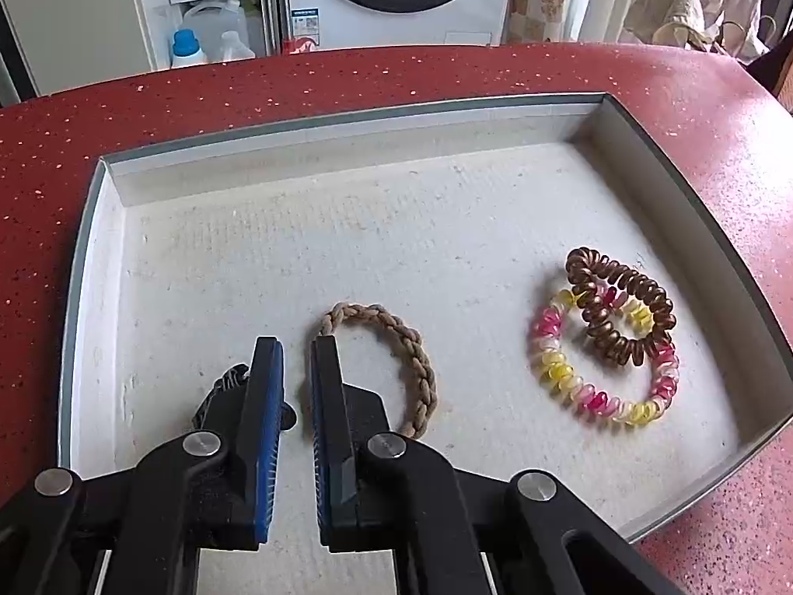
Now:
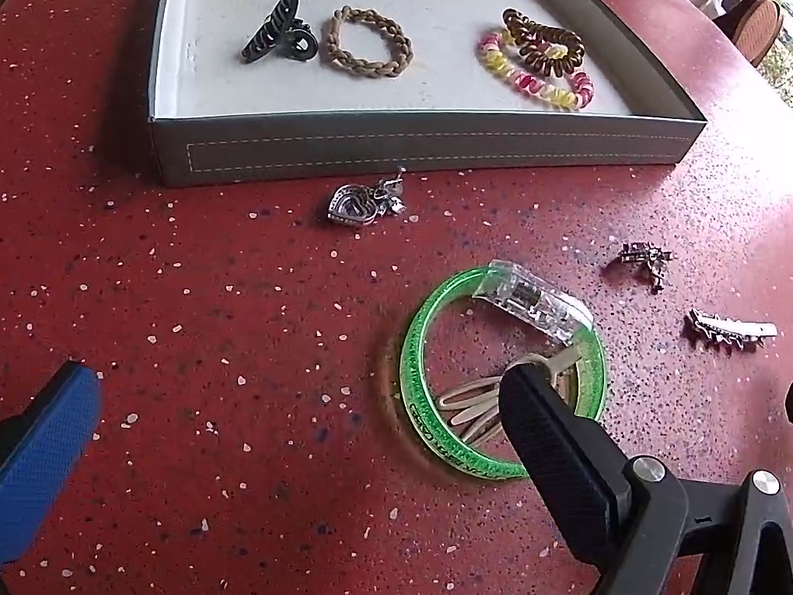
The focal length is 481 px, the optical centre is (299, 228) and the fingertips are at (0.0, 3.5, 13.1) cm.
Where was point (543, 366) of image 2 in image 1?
out of view
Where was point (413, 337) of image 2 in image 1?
out of view
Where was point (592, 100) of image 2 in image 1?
[678, 392]
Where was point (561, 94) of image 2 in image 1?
[643, 408]
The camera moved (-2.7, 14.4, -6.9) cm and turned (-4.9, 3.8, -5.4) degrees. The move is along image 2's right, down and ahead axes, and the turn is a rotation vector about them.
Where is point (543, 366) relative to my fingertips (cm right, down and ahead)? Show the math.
Match in image 1: out of view, so can't triangulate
Estimated depth ≈ 14.5 cm
Right of the camera ≈ 8.4 cm
Down from the camera ≈ 4.8 cm
Offset = (right, down, depth) - fingertips = (8.4, 4.8, 14.5) - (0.0, 3.5, 13.1) = (8.4, 1.3, 1.4) cm
Would closing now pinch that exact spot? no
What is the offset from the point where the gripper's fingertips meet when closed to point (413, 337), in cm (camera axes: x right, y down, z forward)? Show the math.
Match in image 1: out of view, so can't triangulate
Estimated depth ≈ 14.5 cm
Right of the camera ≈ 3.6 cm
Down from the camera ≈ 3.4 cm
Offset = (right, down, depth) - fingertips = (3.6, 3.4, 14.5) - (0.0, 3.5, 13.1) = (3.6, -0.1, 1.4) cm
Would closing now pinch that exact spot? maybe
